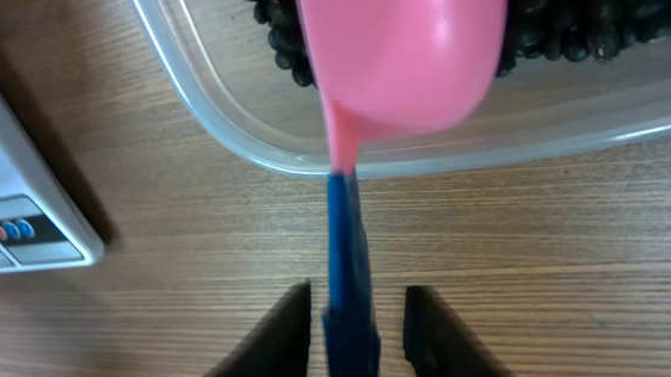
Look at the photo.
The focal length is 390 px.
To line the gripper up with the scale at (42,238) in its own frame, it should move 0.210 m left and 0.078 m down.
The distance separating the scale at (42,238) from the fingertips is 0.260 m.
